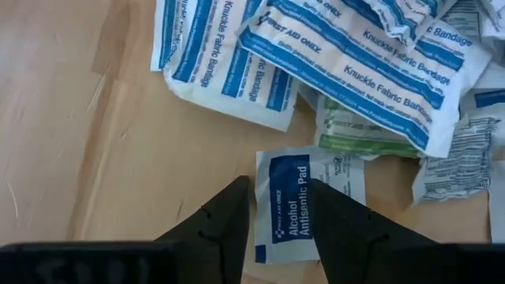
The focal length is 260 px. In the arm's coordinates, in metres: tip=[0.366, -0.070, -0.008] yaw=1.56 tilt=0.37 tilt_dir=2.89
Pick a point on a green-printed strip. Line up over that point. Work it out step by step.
Green-printed strip: pixel (361, 147)
Going straight down, the gripper lands at: (278, 189)
Error right in the picture: about 0.033 m
Error up in the picture: about 0.018 m
Picture right, in the arm's axes = (cos(yaw), sin(yaw)) = (cos(1.56), sin(1.56)) = (0.011, 1.000)
Picture up, in the arm's axes = (-sin(yaw), cos(yaw)) = (-1.000, 0.011)
Move = error right * picture right + error up * picture up = 0.033 * (0.011, 1.000) + 0.018 * (-1.000, 0.011) = (-0.018, 0.033) m
New position = tip + move = (0.366, -0.070) + (-0.018, 0.033) = (0.348, -0.037) m
Distance to move = sqrt((-0.018)^2 + 0.033^2) = 0.038 m
Lined up already (within 0.02 m)? 0.038 >= 0.02, so no
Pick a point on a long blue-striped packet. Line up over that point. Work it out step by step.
Long blue-striped packet: pixel (321, 39)
Going straight down, the gripper lands at: (278, 189)
Error right in the picture: about 0.012 m
Error up in the picture: about 0.057 m
Picture right, in the arm's axes = (cos(yaw), sin(yaw)) = (cos(1.56), sin(1.56)) = (0.011, 1.000)
Picture up, in the arm's axes = (-sin(yaw), cos(yaw)) = (-1.000, 0.011)
Move = error right * picture right + error up * picture up = 0.012 * (0.011, 1.000) + 0.057 * (-1.000, 0.011) = (-0.057, 0.013) m
New position = tip + move = (0.366, -0.070) + (-0.057, 0.013) = (0.309, -0.057) m
Distance to move = sqrt((-0.057)^2 + 0.013^2) = 0.058 m
Lined up already (within 0.02 m)? 0.058 >= 0.02, so no
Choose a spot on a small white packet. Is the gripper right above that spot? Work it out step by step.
Small white packet: pixel (288, 166)
Going straight down, the gripper lands at: (278, 189)
Error right in the picture: about 0.004 m
Error up in the picture: about 0.010 m
Picture right, in the arm's axes = (cos(yaw), sin(yaw)) = (cos(1.56), sin(1.56)) = (0.011, 1.000)
Picture up, in the arm's axes = (-sin(yaw), cos(yaw)) = (-1.000, 0.011)
Move = error right * picture right + error up * picture up = 0.004 * (0.011, 1.000) + 0.010 * (-1.000, 0.011) = (-0.010, 0.004) m
New position = tip + move = (0.366, -0.070) + (-0.010, 0.004) = (0.356, -0.066) m
Distance to move = sqrt((-0.010)^2 + 0.004^2) = 0.011 m
Lined up (within 0.02 m)? 0.011 < 0.02, so yes
